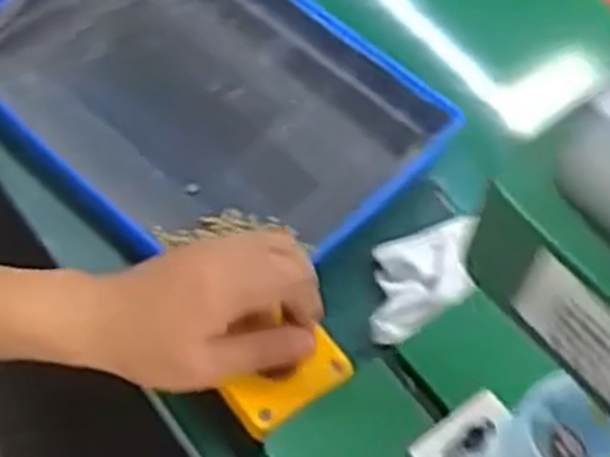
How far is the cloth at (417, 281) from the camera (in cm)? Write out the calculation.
Edges: (475, 216), (375, 344)
Physical size ≈ 10.8 cm
Size in the image = √((475 - 375)² + (344 - 216)²) = 162 px
Focal length ≈ 950 px
Distance = focal length × physical size / size in the image = 950 × 10.8 / 162 = 63.3 cm
